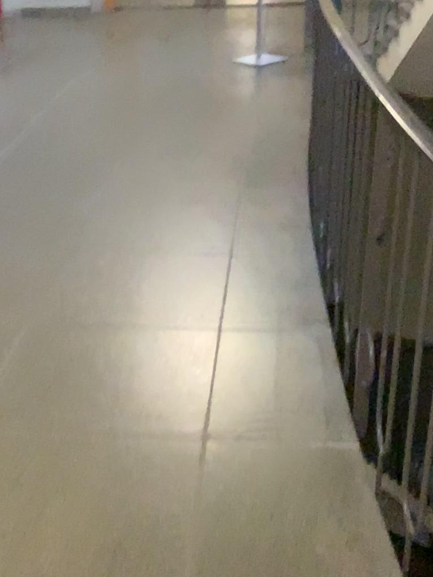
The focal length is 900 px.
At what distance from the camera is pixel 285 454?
95.4 inches

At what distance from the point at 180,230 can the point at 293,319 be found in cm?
95

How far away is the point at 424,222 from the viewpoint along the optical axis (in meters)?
1.83

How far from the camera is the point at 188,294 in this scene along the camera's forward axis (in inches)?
131

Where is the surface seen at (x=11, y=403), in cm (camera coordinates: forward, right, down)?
(264, -61, 34)

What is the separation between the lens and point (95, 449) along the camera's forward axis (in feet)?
7.96

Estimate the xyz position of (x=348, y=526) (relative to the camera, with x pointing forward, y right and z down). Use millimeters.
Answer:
(2154, 316, 568)

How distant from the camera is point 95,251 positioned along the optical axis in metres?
3.72

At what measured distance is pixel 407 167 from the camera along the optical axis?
1950mm

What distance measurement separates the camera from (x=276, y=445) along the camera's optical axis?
8.06 feet

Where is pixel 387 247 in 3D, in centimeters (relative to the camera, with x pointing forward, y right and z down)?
(220, 41, -10)

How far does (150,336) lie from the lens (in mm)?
3033

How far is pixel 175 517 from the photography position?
217 centimetres
